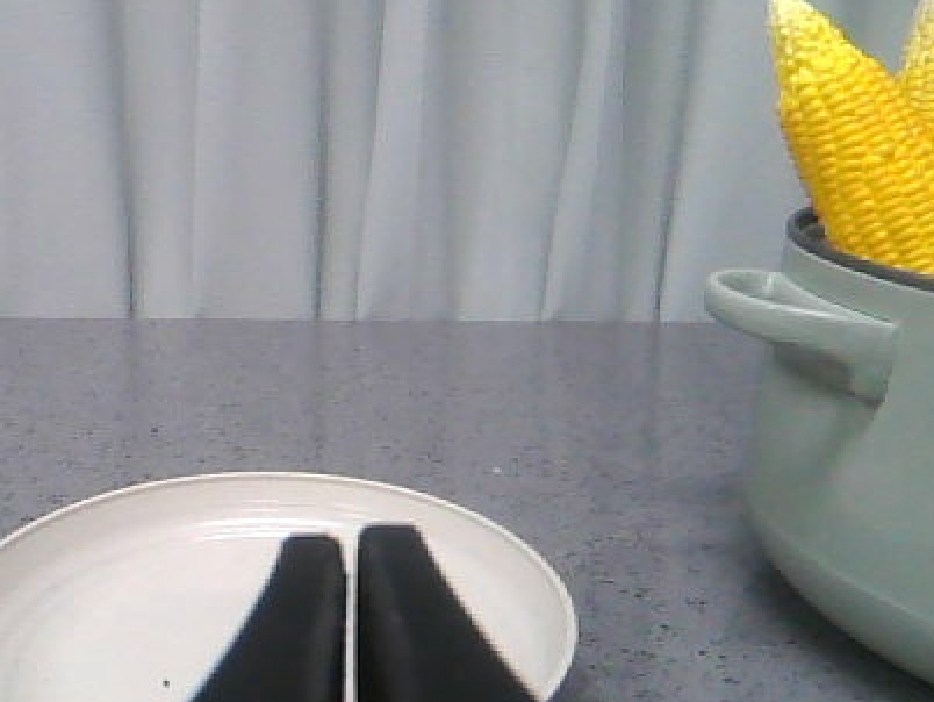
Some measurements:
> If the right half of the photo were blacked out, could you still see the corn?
no
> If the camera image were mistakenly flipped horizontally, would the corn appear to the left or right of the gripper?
left
